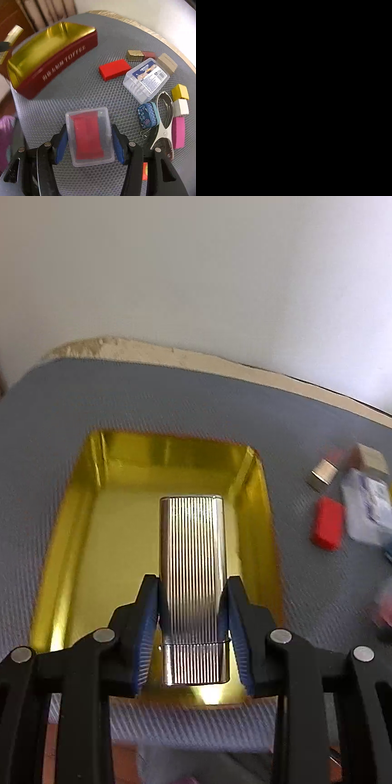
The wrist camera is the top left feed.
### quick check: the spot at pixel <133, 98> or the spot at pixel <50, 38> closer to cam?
the spot at pixel <133, 98>

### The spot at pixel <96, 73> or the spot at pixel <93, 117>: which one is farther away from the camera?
the spot at pixel <96, 73>

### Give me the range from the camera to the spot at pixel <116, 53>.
8.0 inches

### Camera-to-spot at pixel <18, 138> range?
6.4 inches

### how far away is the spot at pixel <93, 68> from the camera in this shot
7.3 inches

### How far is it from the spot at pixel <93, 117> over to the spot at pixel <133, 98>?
3.4 inches

